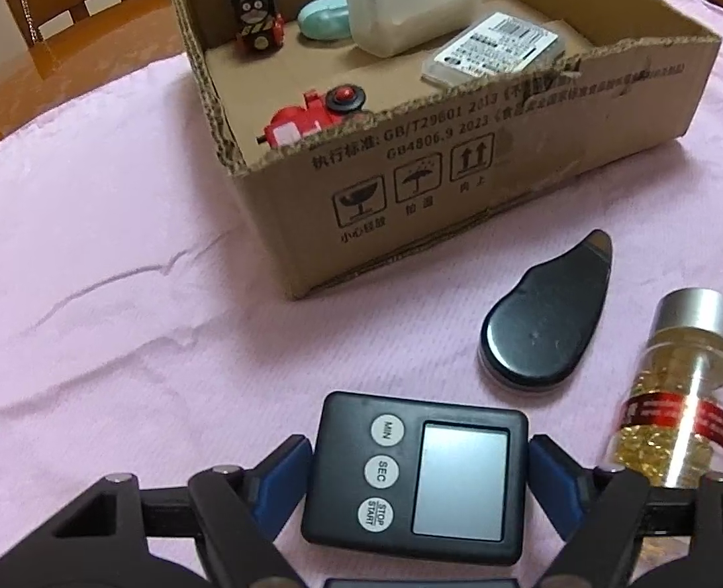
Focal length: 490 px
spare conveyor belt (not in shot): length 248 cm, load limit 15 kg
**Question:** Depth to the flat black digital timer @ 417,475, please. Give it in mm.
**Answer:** 140

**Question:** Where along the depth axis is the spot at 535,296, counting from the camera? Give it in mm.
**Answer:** 180

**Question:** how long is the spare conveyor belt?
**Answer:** 248 cm

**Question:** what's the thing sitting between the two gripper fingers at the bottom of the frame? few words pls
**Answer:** a black digital timer

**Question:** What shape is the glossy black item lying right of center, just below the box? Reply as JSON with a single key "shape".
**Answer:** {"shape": "teardrop"}

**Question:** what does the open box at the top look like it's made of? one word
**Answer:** Cardboard

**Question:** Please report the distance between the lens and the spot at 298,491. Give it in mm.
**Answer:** 136

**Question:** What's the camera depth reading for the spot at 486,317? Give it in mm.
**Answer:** 180

